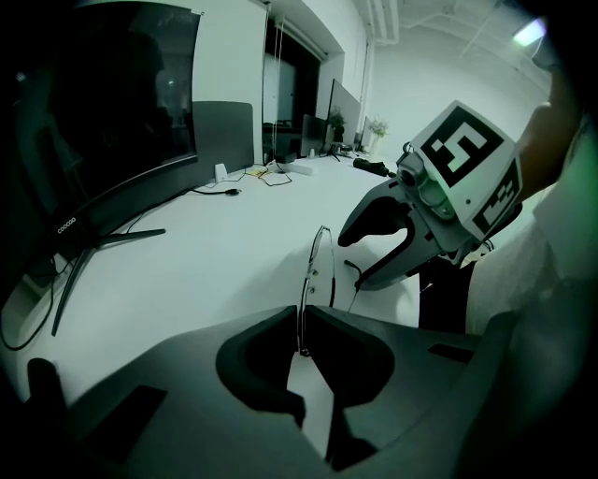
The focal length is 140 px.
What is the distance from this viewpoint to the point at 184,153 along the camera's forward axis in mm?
238

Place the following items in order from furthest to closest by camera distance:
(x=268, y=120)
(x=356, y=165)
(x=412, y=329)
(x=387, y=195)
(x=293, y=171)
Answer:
1. (x=268, y=120)
2. (x=356, y=165)
3. (x=293, y=171)
4. (x=387, y=195)
5. (x=412, y=329)

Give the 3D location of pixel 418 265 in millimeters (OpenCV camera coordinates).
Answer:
(103, 23, 102)

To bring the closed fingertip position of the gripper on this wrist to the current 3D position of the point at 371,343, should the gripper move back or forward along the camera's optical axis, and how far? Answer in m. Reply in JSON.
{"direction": "back", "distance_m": 0.060}

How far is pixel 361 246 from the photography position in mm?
249

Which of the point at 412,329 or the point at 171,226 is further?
the point at 171,226

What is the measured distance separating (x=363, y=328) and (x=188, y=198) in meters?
0.474

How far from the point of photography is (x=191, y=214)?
0.910 ft

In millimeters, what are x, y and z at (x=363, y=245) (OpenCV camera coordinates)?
(117, 12, 251)

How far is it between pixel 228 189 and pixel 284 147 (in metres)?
1.028

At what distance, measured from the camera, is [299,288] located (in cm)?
18.1

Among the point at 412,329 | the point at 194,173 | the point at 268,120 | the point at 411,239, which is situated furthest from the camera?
the point at 268,120

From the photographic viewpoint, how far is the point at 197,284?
0.164 metres

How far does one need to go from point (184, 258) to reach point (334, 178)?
0.556 metres

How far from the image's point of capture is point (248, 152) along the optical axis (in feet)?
1.582

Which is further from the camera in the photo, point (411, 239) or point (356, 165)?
point (356, 165)

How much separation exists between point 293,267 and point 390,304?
0.485ft

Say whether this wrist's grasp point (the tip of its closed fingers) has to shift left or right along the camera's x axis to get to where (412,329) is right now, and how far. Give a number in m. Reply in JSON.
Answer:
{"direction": "right", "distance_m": 0.044}

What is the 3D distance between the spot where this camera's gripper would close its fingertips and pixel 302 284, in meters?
0.075

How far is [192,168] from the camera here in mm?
336

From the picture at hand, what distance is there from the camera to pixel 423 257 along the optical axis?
100mm

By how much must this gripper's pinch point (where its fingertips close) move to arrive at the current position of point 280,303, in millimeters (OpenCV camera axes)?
(-32, 25, 53)

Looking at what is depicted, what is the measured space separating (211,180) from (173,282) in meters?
0.386

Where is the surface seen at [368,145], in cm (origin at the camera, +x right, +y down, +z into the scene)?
(97.6, -135.0, 169.2)

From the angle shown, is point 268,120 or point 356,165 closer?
point 356,165

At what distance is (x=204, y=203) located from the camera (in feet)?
1.040

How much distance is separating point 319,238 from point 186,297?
22.7cm
